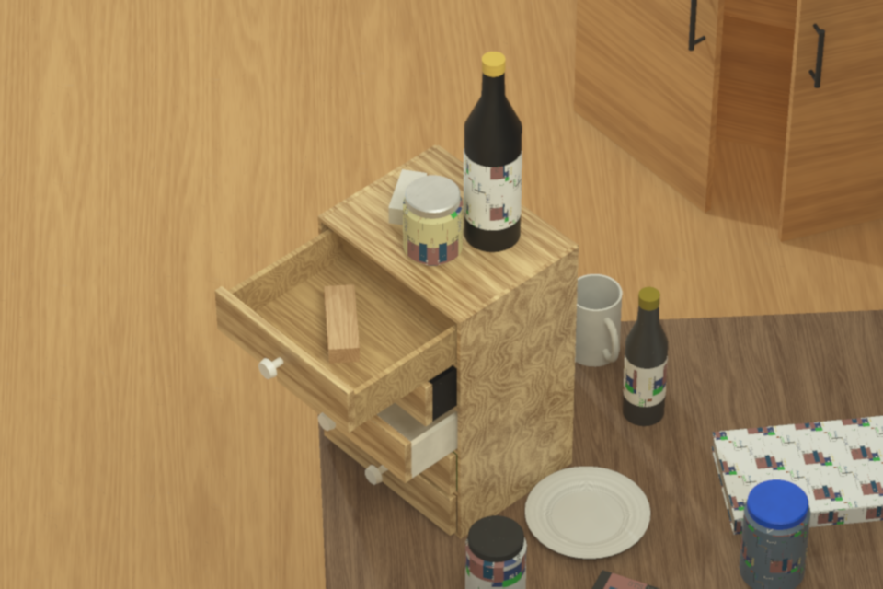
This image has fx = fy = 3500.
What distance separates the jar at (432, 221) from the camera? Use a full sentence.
The estimated depth of the jar at (432, 221) from the camera is 15.0 ft.
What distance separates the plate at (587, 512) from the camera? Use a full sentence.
The estimated depth of the plate at (587, 512) from the camera is 15.9 ft.
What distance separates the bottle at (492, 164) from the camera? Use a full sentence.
The estimated depth of the bottle at (492, 164) from the camera is 14.9 ft.
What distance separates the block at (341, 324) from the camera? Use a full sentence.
The estimated depth of the block at (341, 324) from the camera is 15.1 ft.
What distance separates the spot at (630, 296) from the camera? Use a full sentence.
The estimated depth of the spot at (630, 296) from the camera is 20.3 ft.
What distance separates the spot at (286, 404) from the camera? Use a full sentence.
The estimated depth of the spot at (286, 404) from the camera is 19.6 ft.
